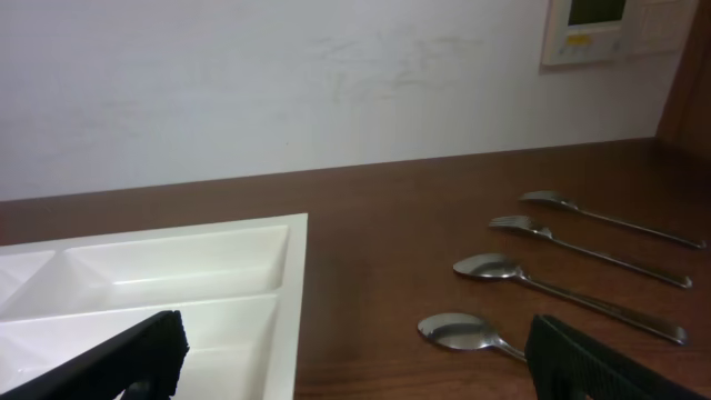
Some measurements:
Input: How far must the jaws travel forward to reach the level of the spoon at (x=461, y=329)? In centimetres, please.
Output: In the pointing direction, the distance still to close between the jaws and the spoon at (x=461, y=329) is 16.3 centimetres.
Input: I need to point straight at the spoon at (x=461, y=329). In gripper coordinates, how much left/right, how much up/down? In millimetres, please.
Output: In the gripper frame, pointing the fingers straight at the spoon at (x=461, y=329) calls for a shift of 93 millimetres right and 159 millimetres down.
